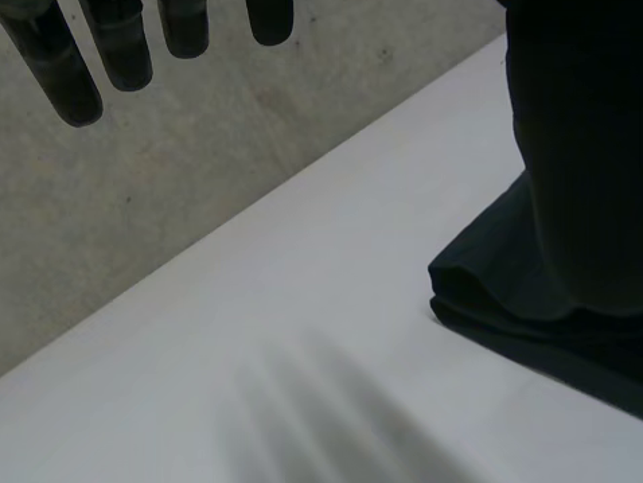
Operator: what is distance of pixel [363, 343] to the camera
Reply in plain English.
Robot: 13.4 inches from the camera.
Operator: Please verify whether the lens is less than 5.9 inches from pixel [580, 421].
Robot: Nope.
Operator: What is the direct line distance between pixel [30, 398] and pixel [580, 421]? Reply in plain English.
Robot: I get 21.2 inches.
